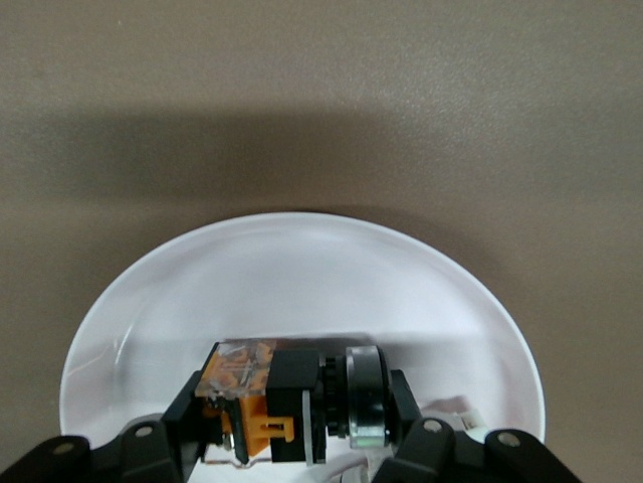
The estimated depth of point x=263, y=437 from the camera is 13 cm.
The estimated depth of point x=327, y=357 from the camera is 14 cm.
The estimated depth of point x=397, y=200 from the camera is 14 cm.
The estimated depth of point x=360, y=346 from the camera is 16 cm.
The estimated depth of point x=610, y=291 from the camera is 15 cm.
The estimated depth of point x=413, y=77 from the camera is 13 cm.
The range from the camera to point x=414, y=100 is 13 cm.
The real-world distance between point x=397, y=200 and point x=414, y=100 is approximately 3 cm.
